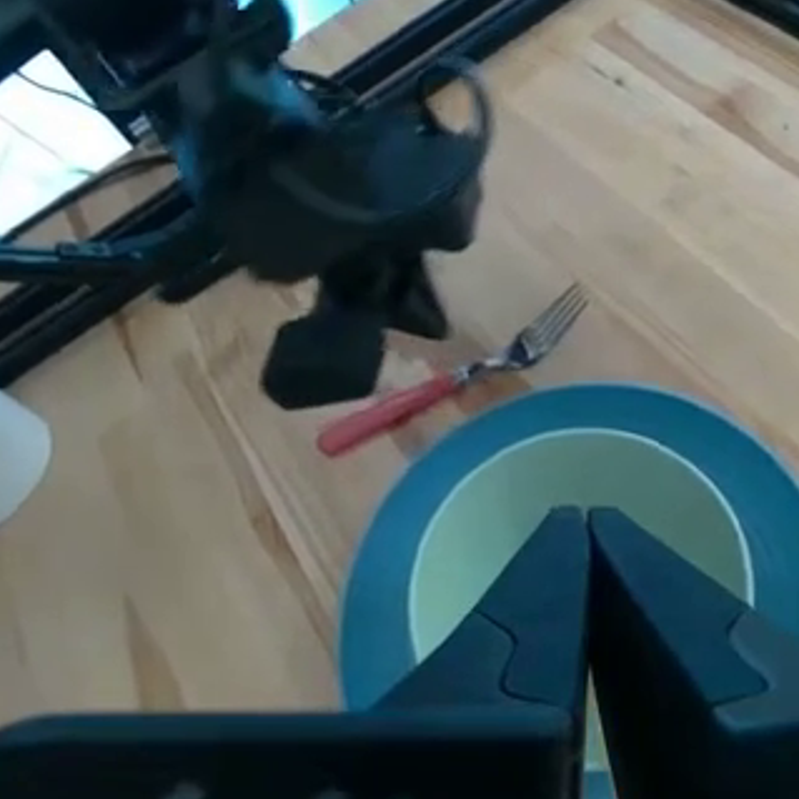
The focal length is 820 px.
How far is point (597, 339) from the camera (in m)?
0.514
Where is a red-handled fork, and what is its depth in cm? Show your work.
Location: (447, 389)
Endpoints: (328, 455), (584, 307)
Size in pixels = √((584 − 328)² + (455 − 307)²) = 296 px
Real size ≈ 19.0 cm
Distance from the camera = focal length × real size ÷ size in pixels = 820 × 19.0 ÷ 296 = 52.6 cm
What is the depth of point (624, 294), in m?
0.527
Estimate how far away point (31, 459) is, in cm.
56.8
